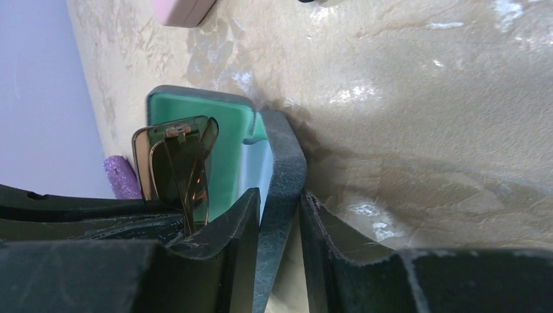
At what distance from the camera does the sunglasses located at (x=175, y=163) appear? Round it. Around 6 inches.
Depth to pixel (x=287, y=204), please. Round it. It's about 5 inches away.
Depth estimate for pixel (x=104, y=99), please. Round it. 21 inches or so.
Measure how far pixel (x=536, y=81) and pixel (x=287, y=204) are from each other. Round it. My estimate is 4 inches.
Is it pixel (x=536, y=81) or pixel (x=8, y=205) that's closer to the camera? Pixel (x=536, y=81).
